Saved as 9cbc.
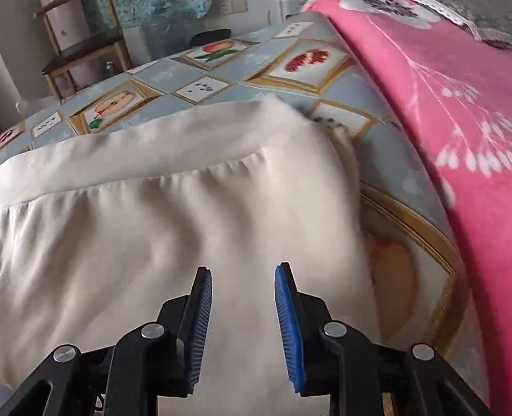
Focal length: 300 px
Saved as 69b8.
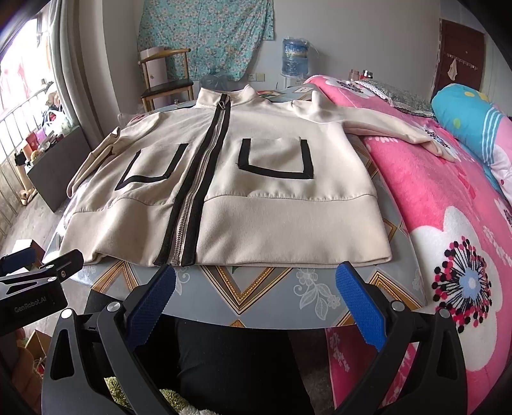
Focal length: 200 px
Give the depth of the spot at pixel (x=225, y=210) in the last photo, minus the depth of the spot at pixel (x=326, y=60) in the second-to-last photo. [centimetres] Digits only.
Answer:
-10.4
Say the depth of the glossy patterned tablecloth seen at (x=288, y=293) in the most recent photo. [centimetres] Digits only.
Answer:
17.9
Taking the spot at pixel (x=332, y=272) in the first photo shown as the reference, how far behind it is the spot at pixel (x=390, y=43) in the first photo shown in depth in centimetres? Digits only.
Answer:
19.4
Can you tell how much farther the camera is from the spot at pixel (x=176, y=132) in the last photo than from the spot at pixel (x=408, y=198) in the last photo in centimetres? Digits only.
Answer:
16.2
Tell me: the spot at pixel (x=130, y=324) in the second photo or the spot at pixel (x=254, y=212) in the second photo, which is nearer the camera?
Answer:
spot at pixel (x=130, y=324) in the second photo
